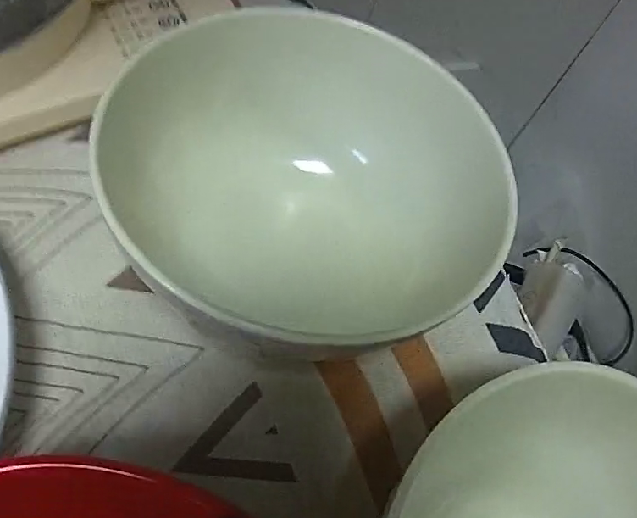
Tell me how far into the scene the patterned cloth at x=168, y=401 sits, measured from the camera. Roughly is fine. Answer in a sentence.
Answer:
It's 23 cm away.
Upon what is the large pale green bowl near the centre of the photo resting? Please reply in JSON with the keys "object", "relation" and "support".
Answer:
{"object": "large pale green bowl", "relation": "on", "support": "patterned cloth"}
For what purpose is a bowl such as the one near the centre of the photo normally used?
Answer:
Holding or serving food
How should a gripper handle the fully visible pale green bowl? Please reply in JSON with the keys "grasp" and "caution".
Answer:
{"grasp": "pinch the rim with one finger inside and one outside", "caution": "grip gently and keep the bowl steady, as it may be breakable and its surface looks smooth"}
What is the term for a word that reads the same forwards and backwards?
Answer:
A palindrome
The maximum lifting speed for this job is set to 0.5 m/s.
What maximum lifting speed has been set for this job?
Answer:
The maximum lifting speed has been set to 0.5 m/s.
Q: distance between the patterned cloth at x=168, y=401 and the surface at x=390, y=260? Roughly is fine. Answer in a sentence.
Answer:
My estimate is 11 cm.
